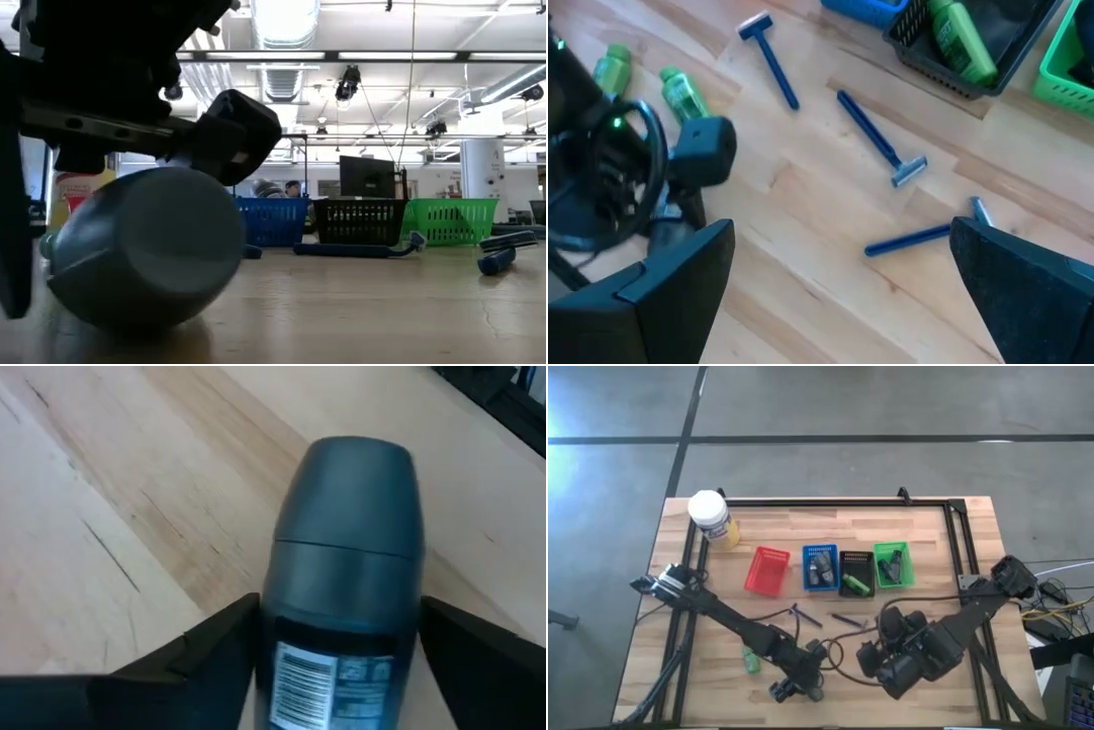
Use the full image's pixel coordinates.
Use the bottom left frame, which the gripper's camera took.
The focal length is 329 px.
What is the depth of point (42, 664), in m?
0.112
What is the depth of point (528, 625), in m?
0.121
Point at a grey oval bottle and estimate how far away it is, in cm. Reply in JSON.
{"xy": [344, 558], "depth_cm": 8.3}
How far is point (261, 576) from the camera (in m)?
0.123
